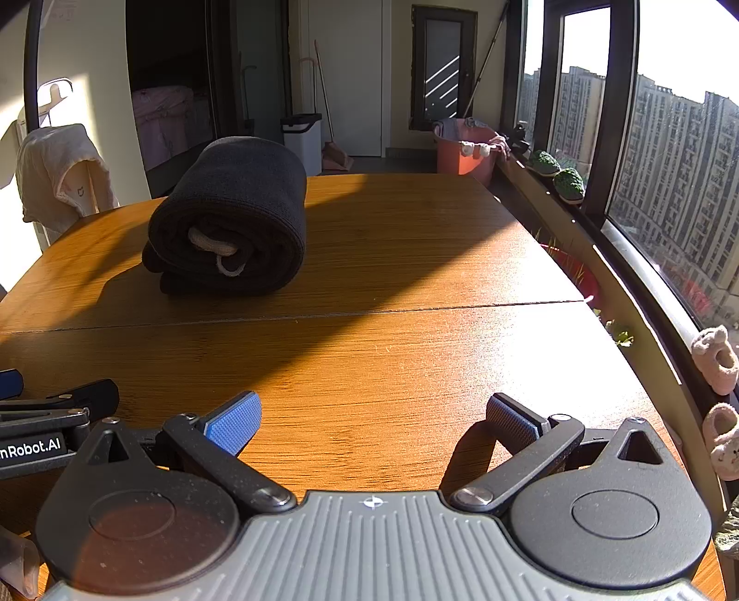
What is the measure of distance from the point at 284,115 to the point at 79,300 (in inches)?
91.82

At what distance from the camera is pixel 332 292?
0.733ft

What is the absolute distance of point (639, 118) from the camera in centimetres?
75.1

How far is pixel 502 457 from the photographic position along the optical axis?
5.29 inches

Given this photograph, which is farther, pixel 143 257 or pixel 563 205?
pixel 563 205

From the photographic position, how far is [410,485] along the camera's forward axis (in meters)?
0.127

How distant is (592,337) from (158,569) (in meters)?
0.236

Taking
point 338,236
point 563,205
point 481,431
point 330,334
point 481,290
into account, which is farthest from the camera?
point 563,205

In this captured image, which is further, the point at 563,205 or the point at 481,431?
the point at 563,205

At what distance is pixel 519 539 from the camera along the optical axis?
0.044m

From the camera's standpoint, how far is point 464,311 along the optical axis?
0.209 metres

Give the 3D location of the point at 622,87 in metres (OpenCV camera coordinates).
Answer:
(0.831, -0.757, 0.734)

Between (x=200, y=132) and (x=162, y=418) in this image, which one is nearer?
(x=162, y=418)

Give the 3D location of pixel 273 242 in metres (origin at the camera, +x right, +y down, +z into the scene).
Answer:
(-0.059, -0.043, 0.196)

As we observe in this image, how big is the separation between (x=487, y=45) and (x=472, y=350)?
2490mm

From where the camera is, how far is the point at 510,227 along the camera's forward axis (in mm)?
307

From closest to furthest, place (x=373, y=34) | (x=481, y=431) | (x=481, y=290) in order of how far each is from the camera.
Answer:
(x=481, y=431) → (x=481, y=290) → (x=373, y=34)

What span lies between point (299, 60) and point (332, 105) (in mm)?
412

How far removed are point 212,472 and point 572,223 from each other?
1351mm

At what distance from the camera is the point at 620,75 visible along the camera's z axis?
0.713 meters

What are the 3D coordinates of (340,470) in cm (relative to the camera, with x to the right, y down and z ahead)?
(-1.4, 6.4, 13.2)

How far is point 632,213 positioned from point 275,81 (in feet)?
7.262

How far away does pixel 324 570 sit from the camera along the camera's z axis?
0.130 feet
